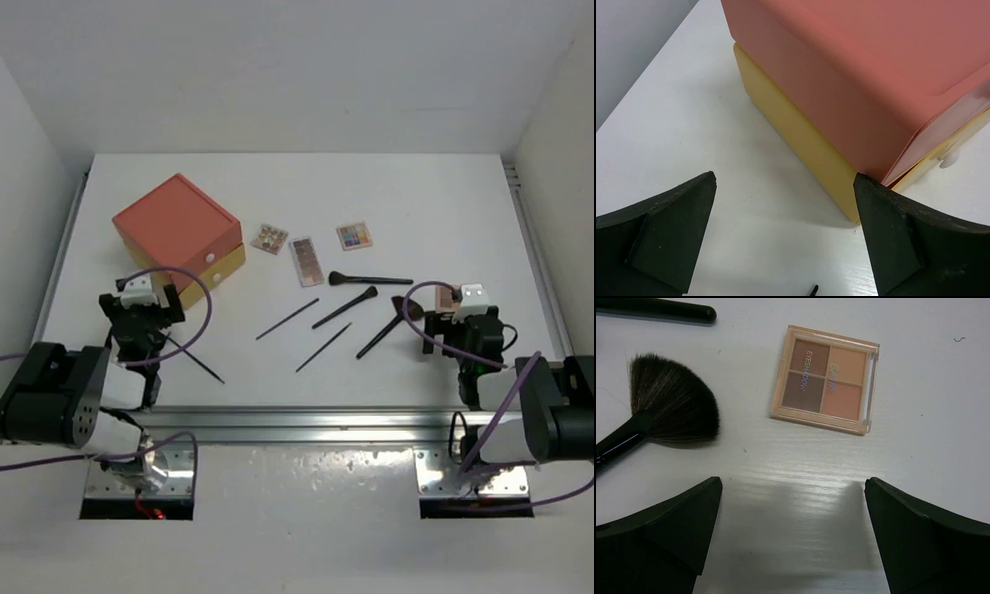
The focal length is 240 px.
(1) Is the peach square eyeshadow palette near column 826, row 380 leftwards compared to the claw? Reply YES or NO.
Solution: NO
(2) In the direction the fingers point, how far is the peach square eyeshadow palette near column 826, row 380 ahead of the jaws?
Solution: Something like 0.066 metres.
